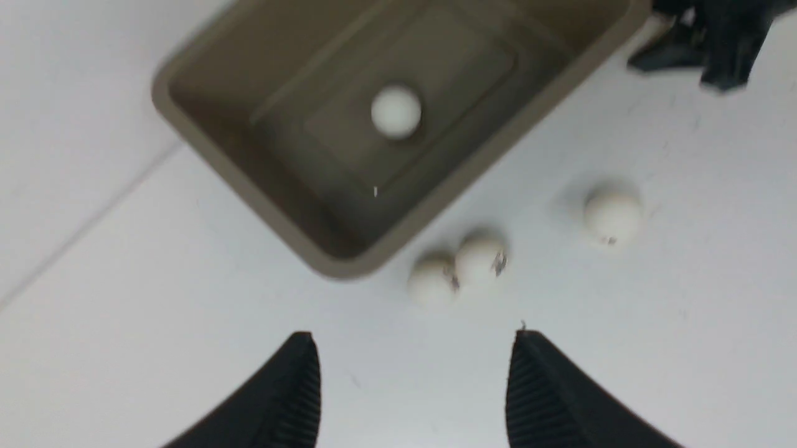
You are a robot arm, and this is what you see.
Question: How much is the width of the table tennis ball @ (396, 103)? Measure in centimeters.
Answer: Roughly 4.2 cm

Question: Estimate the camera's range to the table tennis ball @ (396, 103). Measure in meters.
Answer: Roughly 0.468 m

